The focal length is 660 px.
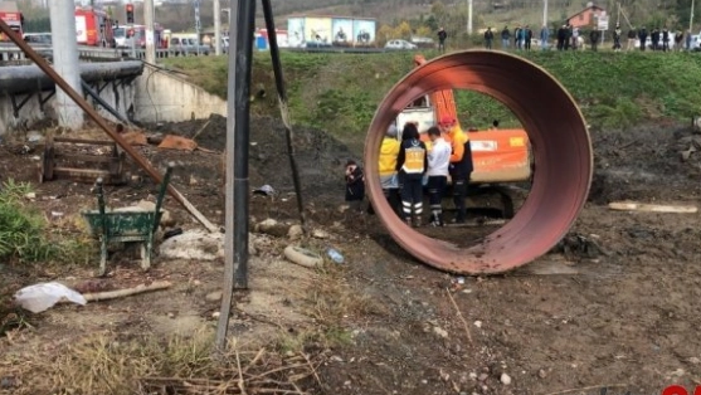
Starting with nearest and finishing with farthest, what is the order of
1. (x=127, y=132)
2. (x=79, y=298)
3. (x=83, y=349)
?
(x=83, y=349) → (x=79, y=298) → (x=127, y=132)

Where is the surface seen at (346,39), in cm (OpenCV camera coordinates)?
(-31, -1357, 5627)

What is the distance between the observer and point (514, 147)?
1014 cm

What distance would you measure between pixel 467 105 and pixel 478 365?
64.3 ft

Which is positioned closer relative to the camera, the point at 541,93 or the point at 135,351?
the point at 135,351

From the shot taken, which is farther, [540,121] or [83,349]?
[540,121]

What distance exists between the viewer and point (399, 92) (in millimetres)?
6777

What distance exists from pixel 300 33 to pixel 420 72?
51261mm

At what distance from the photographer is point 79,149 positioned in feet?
28.7

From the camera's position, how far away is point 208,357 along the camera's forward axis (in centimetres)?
374

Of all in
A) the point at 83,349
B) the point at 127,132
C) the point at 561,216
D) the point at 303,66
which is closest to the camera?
the point at 83,349

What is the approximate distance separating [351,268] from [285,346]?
2276mm

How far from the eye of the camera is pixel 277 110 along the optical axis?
22678 millimetres

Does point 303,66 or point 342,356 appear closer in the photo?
point 342,356

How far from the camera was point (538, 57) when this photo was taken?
2700 cm

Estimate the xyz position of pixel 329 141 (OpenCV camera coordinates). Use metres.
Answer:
(-0.60, -1.59, 18.59)

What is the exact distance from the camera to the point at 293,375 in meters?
3.73

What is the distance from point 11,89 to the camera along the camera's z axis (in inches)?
415

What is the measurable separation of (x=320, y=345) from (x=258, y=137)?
13170 mm

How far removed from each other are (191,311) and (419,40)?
54.4 metres

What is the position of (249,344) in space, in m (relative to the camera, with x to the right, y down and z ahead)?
(-0.60, 0.88, 3.98)

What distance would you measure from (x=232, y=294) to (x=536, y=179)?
15.5 ft

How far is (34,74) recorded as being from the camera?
11181 mm
